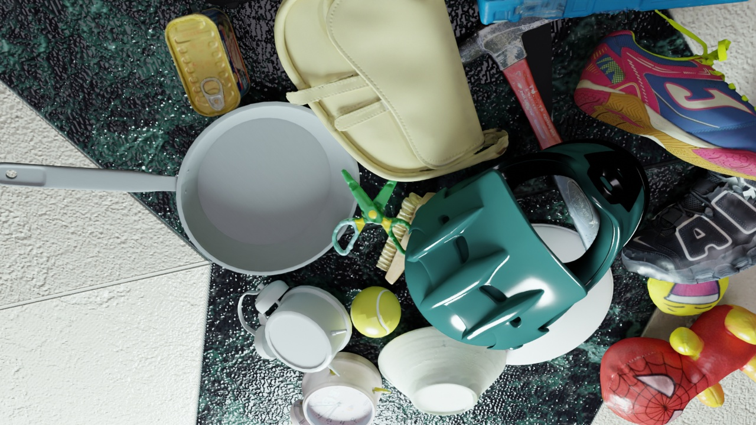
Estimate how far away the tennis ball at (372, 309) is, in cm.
70.0
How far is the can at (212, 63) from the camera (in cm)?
56.2
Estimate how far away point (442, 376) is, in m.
0.70
